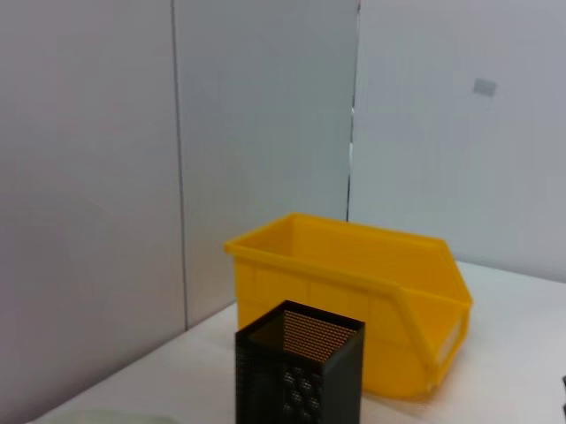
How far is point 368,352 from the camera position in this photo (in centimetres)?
48.9

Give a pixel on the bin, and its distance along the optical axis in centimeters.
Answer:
[354, 292], 47.8 centimeters

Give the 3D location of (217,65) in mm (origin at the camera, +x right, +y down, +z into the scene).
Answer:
(-65, -164, 596)

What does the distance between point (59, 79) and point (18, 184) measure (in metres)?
0.091

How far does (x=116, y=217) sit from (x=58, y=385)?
0.518ft

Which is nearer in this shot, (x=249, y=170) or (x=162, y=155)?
(x=162, y=155)

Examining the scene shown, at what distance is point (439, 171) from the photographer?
855 millimetres

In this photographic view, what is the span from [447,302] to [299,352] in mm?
207

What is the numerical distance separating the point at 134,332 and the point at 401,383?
0.267 m

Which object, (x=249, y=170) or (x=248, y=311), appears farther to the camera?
(x=249, y=170)

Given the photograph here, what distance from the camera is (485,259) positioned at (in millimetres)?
849

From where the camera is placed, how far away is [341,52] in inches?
32.99

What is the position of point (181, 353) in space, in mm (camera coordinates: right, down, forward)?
(-101, 147, 571)

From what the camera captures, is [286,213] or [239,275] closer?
[239,275]

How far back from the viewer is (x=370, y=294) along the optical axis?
18.44 inches

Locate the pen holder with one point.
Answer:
[300, 375]

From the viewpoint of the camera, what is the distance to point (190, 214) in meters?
0.596

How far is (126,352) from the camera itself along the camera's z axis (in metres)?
0.548

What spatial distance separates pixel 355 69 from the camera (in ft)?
2.900
